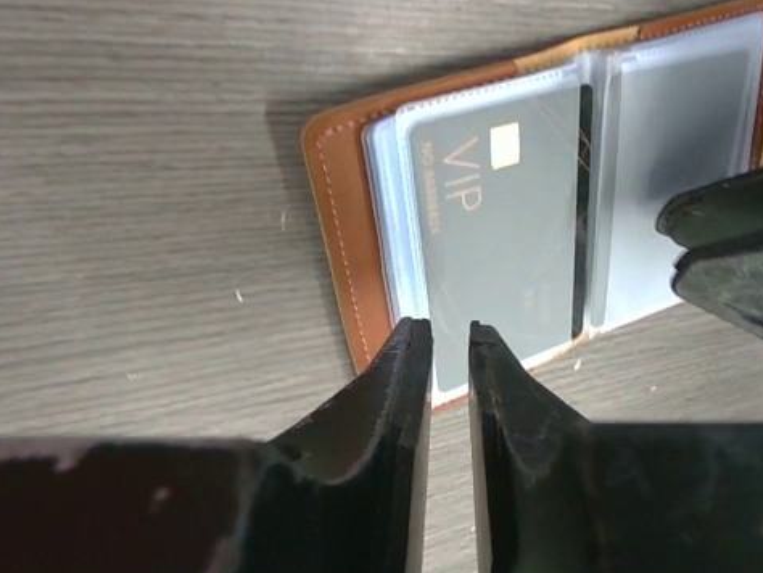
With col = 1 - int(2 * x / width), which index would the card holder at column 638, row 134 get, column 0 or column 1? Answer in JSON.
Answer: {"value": "column 0"}
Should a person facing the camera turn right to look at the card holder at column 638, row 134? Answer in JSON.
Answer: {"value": "no"}
